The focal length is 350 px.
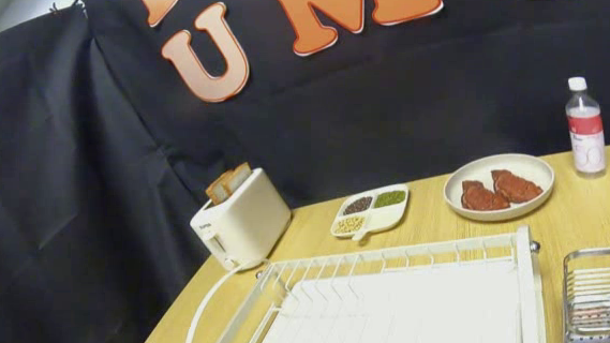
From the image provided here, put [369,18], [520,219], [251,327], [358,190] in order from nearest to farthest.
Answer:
[520,219] → [251,327] → [369,18] → [358,190]

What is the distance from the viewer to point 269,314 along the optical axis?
50.4 centimetres

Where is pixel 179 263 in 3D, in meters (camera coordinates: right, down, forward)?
(-0.454, 0.343, 1.150)

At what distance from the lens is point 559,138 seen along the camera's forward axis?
582 mm

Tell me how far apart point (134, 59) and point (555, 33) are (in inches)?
44.96

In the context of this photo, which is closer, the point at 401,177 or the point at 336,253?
the point at 336,253

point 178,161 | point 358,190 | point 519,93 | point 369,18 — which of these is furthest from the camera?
point 178,161

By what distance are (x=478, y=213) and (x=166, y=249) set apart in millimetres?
1026

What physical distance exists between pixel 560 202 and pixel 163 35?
1.077 m

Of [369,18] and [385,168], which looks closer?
[369,18]

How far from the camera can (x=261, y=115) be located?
923mm

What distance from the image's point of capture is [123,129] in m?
1.081

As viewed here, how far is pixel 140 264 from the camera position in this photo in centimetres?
109.7

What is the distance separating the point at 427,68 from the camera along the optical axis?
66.6 centimetres

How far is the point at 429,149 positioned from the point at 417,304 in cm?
46.6

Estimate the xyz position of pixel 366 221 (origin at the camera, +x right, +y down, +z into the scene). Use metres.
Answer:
(0.110, 0.103, 0.625)

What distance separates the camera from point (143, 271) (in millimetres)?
1096

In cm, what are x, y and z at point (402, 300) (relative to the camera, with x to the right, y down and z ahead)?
(12.0, 18.3, 39.7)

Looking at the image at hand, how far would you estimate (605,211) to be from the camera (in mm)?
350

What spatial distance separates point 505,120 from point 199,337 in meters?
0.773

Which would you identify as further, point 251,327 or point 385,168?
point 385,168

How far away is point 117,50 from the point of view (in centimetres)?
102.7

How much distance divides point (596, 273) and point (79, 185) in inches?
51.12
